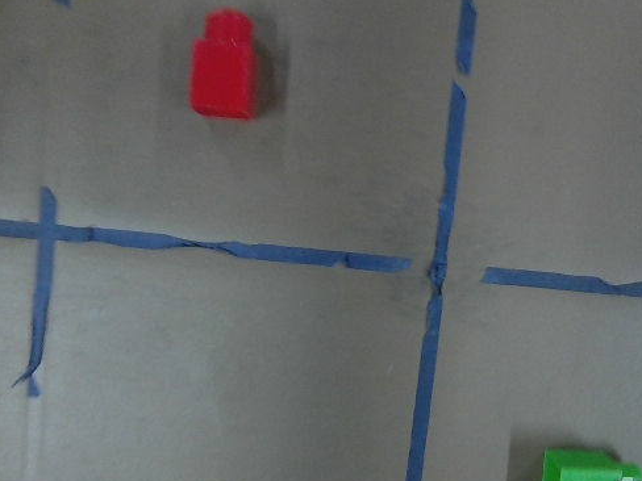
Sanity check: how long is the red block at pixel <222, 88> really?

Around 2.3 inches

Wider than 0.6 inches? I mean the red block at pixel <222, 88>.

Yes

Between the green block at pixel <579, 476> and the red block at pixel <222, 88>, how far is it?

Around 11.8 inches

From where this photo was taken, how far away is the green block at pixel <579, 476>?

Around 14.1 inches

